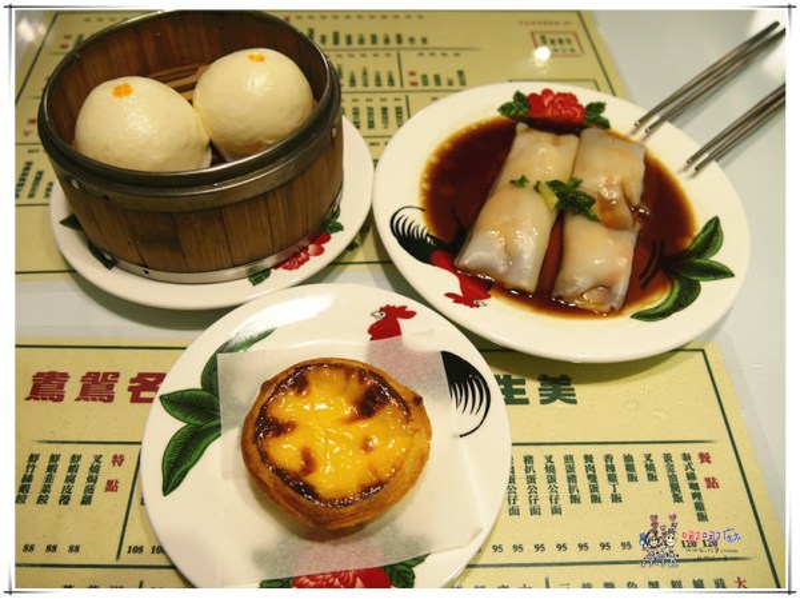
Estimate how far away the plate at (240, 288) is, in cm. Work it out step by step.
Opposite edges: (60, 255), (373, 184)
Physical size: about 19.3 cm
Size in pixels = sqrt((373 - 60)^2 + (255 - 184)^2) = 321 px
Focal length: about 650 px
Distance from the camera = focal length * physical size / size in pixels = 650 * 19.3 / 321 = 39.1 cm
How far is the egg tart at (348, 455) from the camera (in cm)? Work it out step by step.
Opposite edges: (240, 442), (432, 442)
Physical size: about 8.6 cm
Size in pixels = 432 - 240 = 192 px
Distance from the camera = focal length * physical size / size in pixels = 650 * 8.6 / 192 = 29.1 cm
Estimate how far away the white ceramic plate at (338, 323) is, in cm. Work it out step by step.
Opposite edges: (142, 436), (510, 436)
Physical size: about 17.3 cm
Size in pixels = 510 - 142 = 368 px
Distance from the camera = focal length * physical size / size in pixels = 650 * 17.3 / 368 = 30.6 cm
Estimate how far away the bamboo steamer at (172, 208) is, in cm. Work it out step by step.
Opposite edges: (42, 145), (344, 145)
Physical size: about 17.0 cm
Size in pixels = 344 - 42 = 302 px
Distance from the camera = focal length * physical size / size in pixels = 650 * 17.0 / 302 = 36.6 cm
